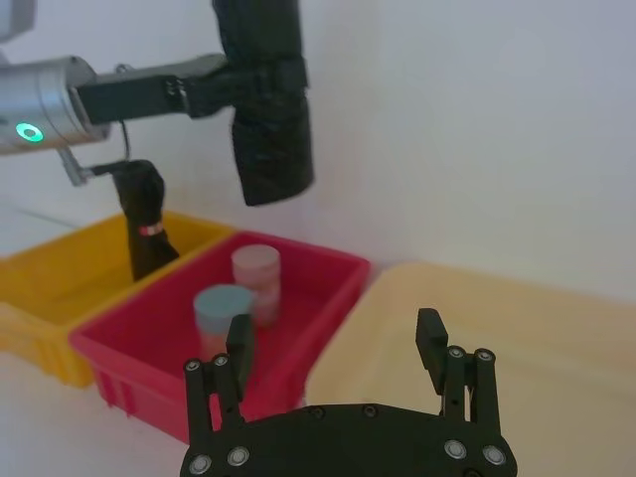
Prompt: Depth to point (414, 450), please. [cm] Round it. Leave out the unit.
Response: 10

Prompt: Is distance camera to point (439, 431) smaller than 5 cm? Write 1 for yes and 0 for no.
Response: 0

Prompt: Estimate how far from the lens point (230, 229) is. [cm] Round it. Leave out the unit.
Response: 50

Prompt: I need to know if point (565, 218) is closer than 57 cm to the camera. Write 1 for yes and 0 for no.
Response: 1

